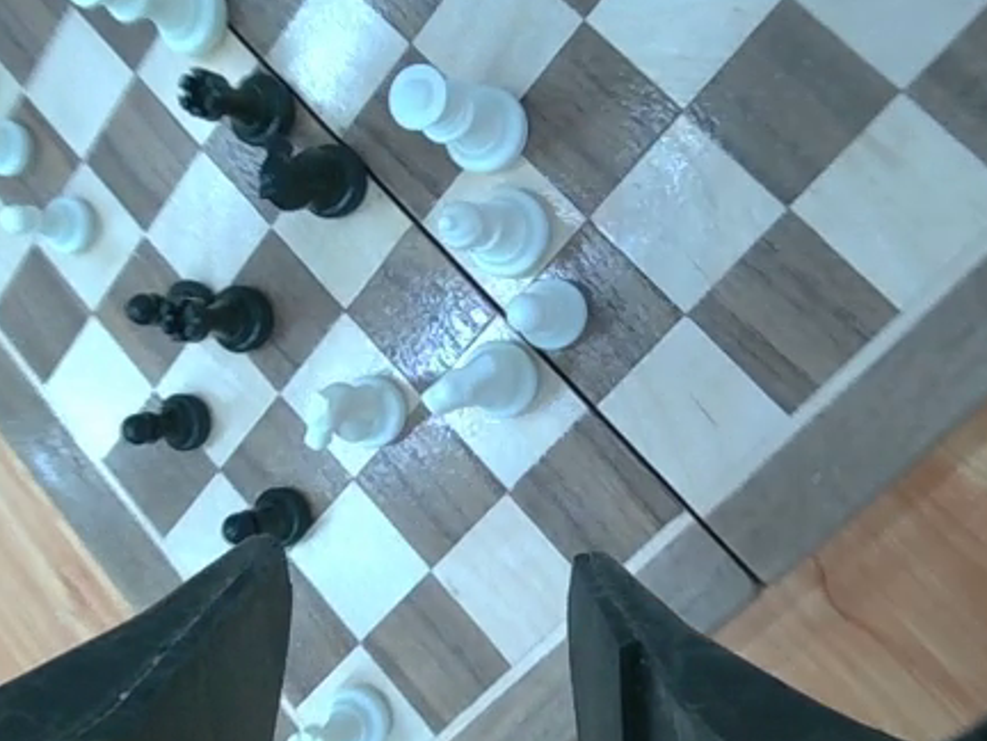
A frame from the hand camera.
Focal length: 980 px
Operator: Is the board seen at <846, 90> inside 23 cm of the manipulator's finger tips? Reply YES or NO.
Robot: YES
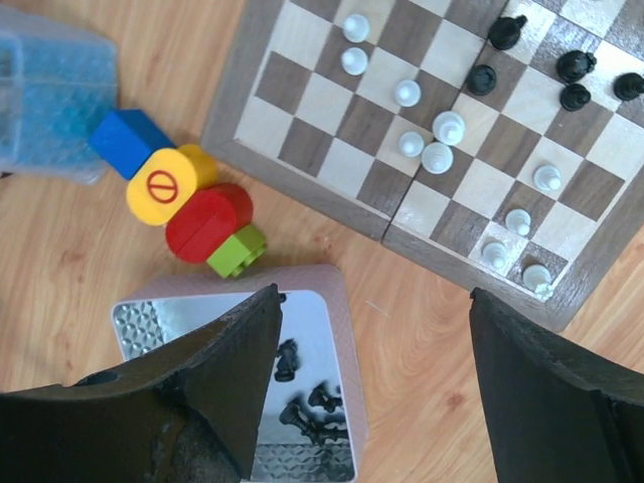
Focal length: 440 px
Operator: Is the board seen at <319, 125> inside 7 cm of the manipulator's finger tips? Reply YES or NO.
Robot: NO
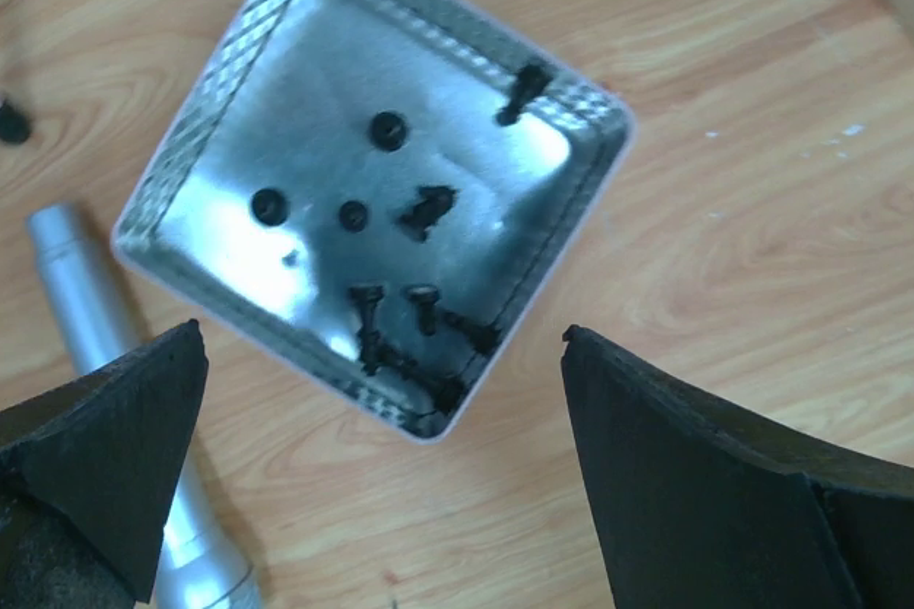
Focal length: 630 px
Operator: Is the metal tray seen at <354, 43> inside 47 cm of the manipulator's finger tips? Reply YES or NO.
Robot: YES
